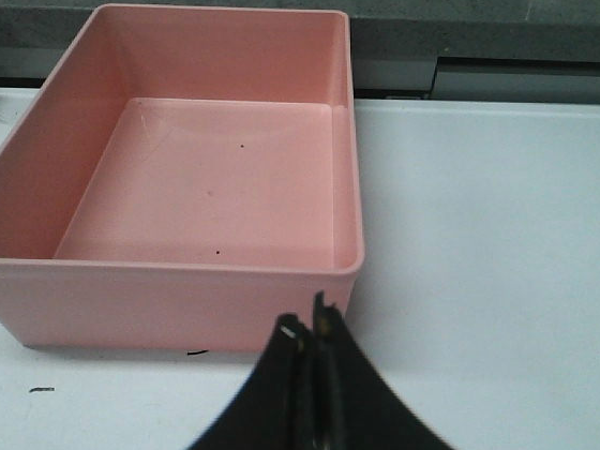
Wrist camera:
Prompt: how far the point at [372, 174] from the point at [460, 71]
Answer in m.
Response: 0.171 meters.

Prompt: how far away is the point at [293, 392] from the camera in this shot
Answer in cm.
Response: 8.3 centimeters.

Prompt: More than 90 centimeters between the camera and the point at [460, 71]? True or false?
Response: False.

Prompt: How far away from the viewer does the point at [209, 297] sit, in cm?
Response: 30.9 centimeters.

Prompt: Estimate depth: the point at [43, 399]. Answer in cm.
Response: 34.4 centimeters.

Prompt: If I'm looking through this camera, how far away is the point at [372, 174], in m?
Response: 0.497 meters.

